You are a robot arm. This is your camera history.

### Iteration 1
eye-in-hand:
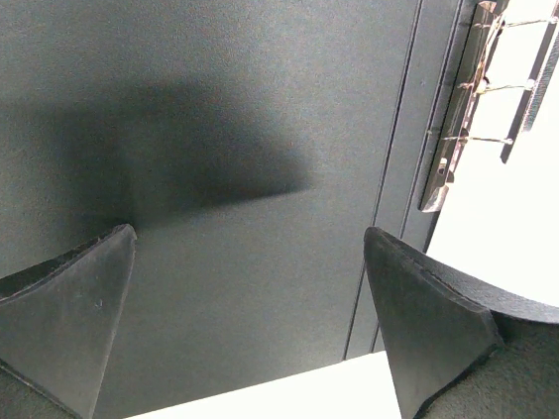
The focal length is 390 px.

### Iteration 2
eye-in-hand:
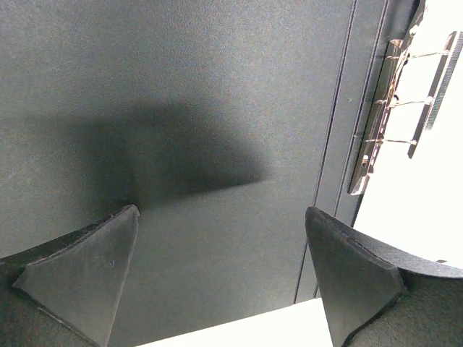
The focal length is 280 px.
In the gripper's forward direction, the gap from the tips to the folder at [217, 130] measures 1.2 inches.
